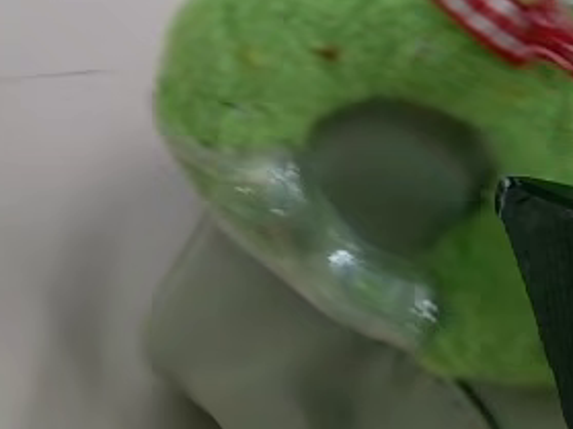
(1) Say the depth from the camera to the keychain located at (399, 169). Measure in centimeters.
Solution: 13 centimeters
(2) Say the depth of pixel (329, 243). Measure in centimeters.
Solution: 13 centimeters
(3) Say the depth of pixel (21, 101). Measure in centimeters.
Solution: 25 centimeters
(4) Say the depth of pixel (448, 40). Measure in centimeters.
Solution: 12 centimeters
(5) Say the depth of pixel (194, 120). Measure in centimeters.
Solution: 13 centimeters
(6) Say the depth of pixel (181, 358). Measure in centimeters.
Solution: 18 centimeters
